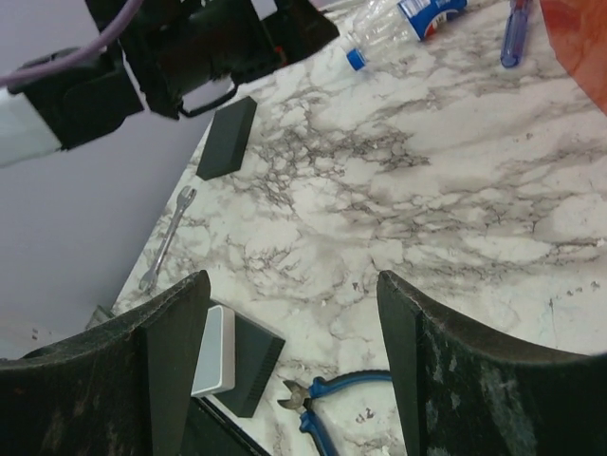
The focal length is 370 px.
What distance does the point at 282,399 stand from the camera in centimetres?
42.9

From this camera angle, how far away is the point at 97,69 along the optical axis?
285 millimetres

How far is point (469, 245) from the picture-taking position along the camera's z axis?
0.38 metres

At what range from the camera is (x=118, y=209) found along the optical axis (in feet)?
2.51

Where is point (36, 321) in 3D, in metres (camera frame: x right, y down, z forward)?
(-0.515, 0.173, 0.701)

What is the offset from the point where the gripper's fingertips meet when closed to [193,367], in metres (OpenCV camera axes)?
(-0.033, 0.028, -0.020)

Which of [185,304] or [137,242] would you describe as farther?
[137,242]

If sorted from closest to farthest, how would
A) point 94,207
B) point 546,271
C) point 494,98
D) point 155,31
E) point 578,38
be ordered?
1. point 155,31
2. point 546,271
3. point 578,38
4. point 494,98
5. point 94,207

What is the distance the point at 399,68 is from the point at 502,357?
0.56 meters

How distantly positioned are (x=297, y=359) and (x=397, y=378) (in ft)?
1.12

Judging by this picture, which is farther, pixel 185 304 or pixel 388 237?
pixel 388 237

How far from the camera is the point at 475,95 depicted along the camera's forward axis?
44.6 cm

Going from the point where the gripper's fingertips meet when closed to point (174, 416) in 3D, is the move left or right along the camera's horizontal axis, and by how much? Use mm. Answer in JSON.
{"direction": "left", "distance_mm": 34}

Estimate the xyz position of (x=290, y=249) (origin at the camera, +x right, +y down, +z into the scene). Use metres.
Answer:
(-0.022, 0.026, 0.521)

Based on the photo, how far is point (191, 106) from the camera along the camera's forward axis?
83.7 cm

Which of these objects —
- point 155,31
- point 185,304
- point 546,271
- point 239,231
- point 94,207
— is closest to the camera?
point 185,304

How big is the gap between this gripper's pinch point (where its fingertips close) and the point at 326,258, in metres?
0.33

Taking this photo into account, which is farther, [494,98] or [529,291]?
[494,98]

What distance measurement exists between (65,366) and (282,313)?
0.43 metres

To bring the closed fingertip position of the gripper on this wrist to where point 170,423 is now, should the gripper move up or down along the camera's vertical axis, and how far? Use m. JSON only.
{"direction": "down", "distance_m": 0.036}

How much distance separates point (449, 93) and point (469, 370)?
0.48 m

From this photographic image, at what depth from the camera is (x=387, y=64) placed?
1.848ft

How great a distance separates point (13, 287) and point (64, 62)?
0.57m

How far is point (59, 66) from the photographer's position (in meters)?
0.28

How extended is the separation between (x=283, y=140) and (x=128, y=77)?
361 millimetres

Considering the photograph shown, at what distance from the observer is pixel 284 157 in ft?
2.02

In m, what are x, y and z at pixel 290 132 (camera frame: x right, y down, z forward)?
(-0.027, -0.167, 0.635)
